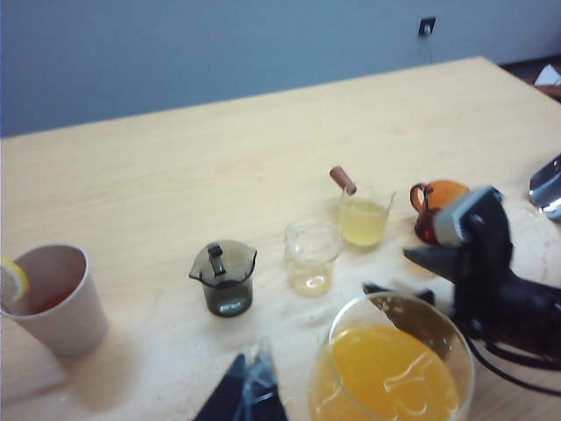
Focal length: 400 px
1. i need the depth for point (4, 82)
about 1.478 meters
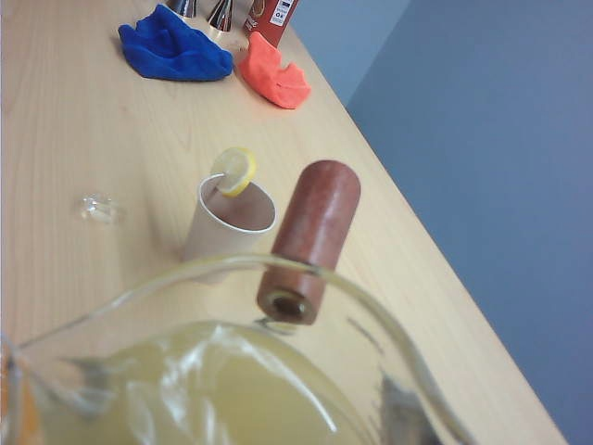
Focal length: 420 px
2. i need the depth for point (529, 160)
about 1.623 meters
